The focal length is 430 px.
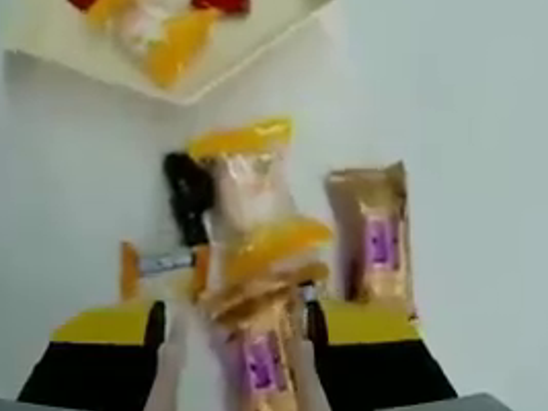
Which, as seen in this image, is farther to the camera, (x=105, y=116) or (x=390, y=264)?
(x=105, y=116)

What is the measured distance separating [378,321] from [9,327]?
0.597 feet

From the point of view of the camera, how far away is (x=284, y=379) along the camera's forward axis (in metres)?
0.185

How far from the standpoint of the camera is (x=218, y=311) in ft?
0.628

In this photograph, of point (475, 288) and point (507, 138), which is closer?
point (475, 288)

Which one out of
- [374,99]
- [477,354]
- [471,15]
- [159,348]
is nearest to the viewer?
[159,348]

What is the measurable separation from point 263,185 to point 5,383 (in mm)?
166

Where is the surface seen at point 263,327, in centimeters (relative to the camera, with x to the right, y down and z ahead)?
(-0.4, 5.5, 18.8)

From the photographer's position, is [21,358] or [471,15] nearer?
[21,358]

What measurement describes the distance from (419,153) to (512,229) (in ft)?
0.244

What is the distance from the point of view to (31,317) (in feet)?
0.621

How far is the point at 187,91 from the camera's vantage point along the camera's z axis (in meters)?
0.226

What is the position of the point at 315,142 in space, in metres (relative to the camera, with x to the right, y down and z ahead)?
(0.022, -0.033, 0.232)

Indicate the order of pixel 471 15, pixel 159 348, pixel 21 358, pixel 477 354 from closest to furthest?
1. pixel 159 348
2. pixel 21 358
3. pixel 477 354
4. pixel 471 15

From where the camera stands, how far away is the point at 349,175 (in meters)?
0.223

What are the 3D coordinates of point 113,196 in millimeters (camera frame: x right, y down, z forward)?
(-81, -3, 212)

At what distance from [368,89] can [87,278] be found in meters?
0.186

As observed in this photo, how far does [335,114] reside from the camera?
23.8 cm

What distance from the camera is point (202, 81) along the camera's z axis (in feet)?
0.752

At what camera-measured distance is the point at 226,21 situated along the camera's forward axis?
0.790 ft

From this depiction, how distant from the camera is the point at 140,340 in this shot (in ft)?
0.284

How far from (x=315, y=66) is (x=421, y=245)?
0.391 feet

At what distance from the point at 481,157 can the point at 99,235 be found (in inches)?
8.60
